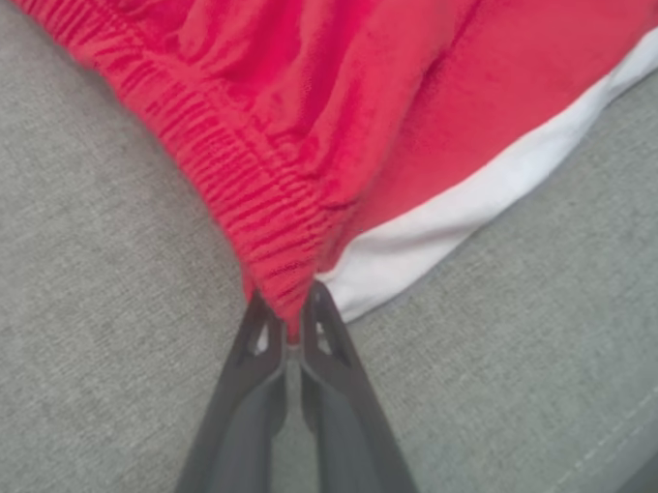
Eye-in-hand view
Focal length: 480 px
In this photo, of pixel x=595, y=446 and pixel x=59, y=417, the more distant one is pixel x=595, y=446.
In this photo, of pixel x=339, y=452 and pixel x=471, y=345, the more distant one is pixel x=471, y=345.
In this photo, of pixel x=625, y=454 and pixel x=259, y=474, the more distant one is pixel x=625, y=454.
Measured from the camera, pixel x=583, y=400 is 5.2 inches away.
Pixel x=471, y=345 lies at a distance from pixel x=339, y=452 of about 2.9 inches.
